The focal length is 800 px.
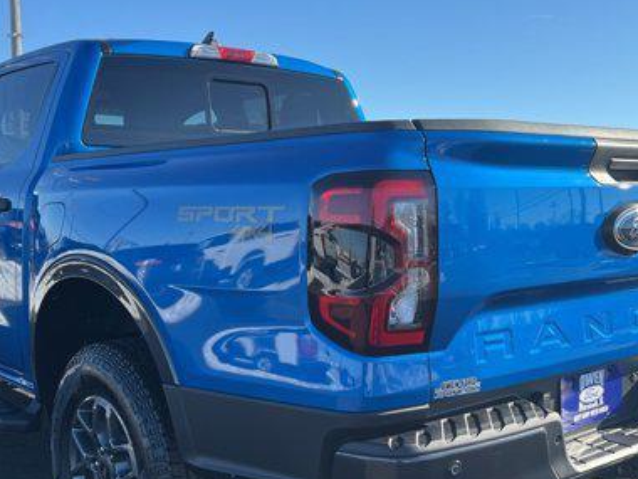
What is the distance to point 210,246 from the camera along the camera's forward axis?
223 centimetres

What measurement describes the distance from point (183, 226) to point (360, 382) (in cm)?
75

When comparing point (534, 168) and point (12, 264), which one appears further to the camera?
point (12, 264)

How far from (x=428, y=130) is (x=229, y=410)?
36.9 inches

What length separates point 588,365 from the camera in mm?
2437

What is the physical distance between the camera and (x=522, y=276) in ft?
7.24

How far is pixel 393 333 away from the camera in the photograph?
77.5 inches

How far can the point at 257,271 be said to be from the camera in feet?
6.90

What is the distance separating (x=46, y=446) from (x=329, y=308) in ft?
10.1

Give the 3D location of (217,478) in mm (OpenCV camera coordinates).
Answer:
(-296, 693, 2271)

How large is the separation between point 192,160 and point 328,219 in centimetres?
60

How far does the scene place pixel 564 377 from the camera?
2.38 m

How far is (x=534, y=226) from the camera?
2.24 metres

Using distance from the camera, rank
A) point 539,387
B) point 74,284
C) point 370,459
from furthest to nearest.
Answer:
point 74,284
point 539,387
point 370,459

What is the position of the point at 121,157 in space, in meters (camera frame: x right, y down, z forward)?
(-0.67, -0.28, 2.70)

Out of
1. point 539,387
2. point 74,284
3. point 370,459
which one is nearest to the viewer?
point 370,459

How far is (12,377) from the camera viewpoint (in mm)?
3465

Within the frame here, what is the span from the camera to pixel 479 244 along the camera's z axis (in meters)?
2.09

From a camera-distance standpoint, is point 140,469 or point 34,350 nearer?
point 140,469

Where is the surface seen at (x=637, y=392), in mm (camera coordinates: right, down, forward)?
(1092, 526, 2745)

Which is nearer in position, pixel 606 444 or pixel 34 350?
pixel 606 444

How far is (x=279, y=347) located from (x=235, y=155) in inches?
22.2

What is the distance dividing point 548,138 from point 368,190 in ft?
2.15
